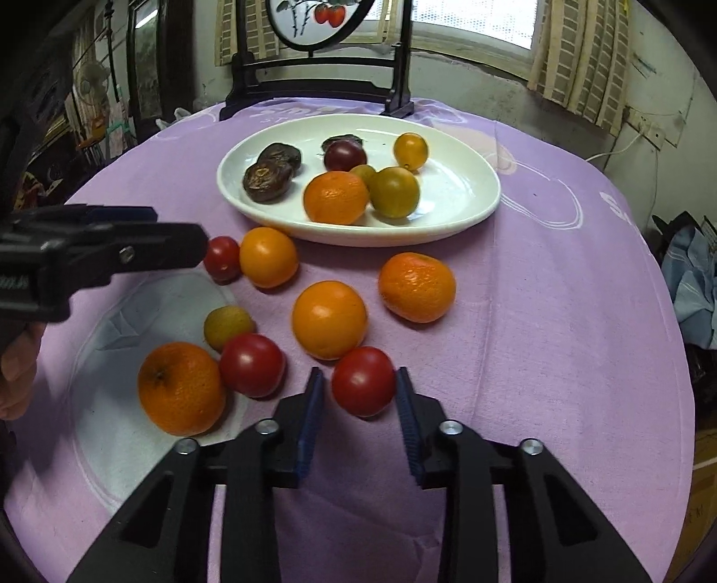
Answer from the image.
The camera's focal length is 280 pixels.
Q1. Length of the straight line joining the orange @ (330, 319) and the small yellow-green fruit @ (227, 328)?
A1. ~5.3 centimeters

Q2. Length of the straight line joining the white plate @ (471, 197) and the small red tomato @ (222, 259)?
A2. ~20.1 centimeters

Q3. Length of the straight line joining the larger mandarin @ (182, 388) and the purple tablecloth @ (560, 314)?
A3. ~22.5 centimeters

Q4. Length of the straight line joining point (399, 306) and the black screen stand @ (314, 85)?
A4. ~48.0 centimeters

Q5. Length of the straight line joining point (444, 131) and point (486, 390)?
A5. ~36.4 centimeters

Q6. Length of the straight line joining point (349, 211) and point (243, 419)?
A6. ~13.4 centimeters

